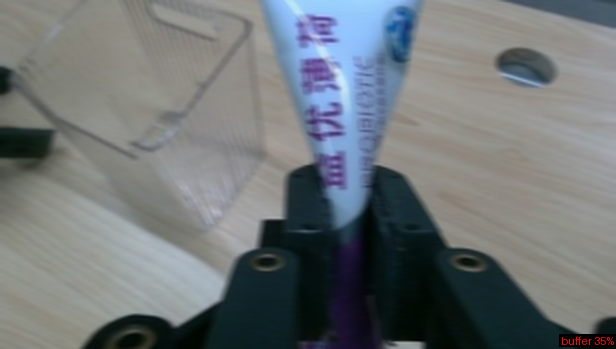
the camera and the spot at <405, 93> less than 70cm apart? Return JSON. {"value": true}
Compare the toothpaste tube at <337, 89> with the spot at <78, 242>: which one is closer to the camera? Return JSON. {"value": "toothpaste tube at <337, 89>"}
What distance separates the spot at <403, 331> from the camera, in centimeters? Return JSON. {"value_cm": 8.0}
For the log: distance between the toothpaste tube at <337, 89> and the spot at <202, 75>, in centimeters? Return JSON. {"value_cm": 21.6}
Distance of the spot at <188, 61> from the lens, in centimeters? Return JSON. {"value_cm": 27.3}
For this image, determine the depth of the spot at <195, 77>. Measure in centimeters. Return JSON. {"value_cm": 28.1}
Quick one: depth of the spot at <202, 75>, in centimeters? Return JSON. {"value_cm": 27.6}
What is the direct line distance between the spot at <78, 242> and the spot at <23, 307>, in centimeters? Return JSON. {"value_cm": 5.0}
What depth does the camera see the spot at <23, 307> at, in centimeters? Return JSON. {"value_cm": 25.6}
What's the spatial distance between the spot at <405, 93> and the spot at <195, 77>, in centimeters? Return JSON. {"value_cm": 17.1}
